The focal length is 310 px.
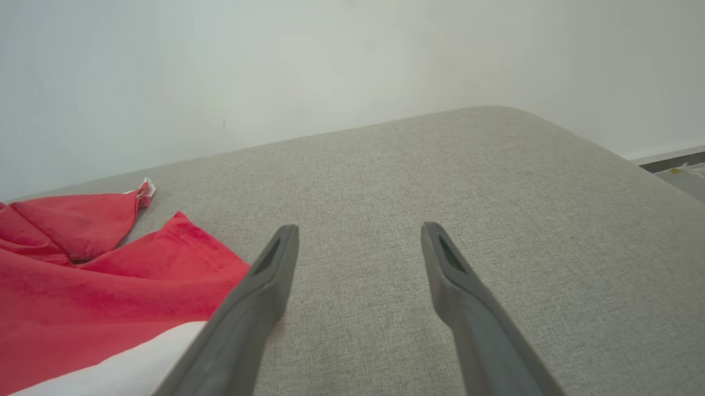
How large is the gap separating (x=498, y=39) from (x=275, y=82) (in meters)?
0.423

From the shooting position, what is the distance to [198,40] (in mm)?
539

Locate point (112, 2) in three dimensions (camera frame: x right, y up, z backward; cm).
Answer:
(-37.1, 30.3, -50.1)

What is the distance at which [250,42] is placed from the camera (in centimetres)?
54.9

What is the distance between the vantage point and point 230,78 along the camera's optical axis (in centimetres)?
57.1

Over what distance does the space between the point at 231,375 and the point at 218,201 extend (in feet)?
0.906

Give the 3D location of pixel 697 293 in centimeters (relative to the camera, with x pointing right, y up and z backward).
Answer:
(20.7, -5.6, -15.9)

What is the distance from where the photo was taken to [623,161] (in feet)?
0.949

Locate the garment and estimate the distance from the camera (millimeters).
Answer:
[63,302], 202 millimeters

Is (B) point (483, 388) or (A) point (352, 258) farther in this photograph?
(A) point (352, 258)

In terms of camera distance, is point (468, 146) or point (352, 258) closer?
point (352, 258)

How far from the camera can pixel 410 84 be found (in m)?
0.608

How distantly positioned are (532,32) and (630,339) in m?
0.616

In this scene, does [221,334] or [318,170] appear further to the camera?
[318,170]

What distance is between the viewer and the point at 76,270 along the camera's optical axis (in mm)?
207

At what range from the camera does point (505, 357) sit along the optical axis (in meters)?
0.060

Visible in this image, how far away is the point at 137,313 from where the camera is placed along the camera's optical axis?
0.196 metres

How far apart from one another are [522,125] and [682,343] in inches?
12.24
